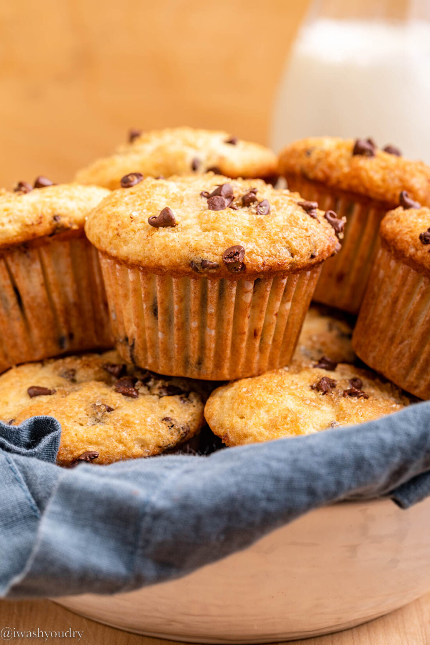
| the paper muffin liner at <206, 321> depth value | 28.7cm |
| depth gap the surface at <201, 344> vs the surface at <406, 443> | 6.7cm |
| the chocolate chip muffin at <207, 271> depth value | 26.9cm |
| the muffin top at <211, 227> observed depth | 27.2cm |
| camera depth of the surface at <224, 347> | 29.1cm |
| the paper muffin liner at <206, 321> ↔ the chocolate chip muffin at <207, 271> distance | 2.4cm |
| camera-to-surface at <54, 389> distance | 29.2cm |
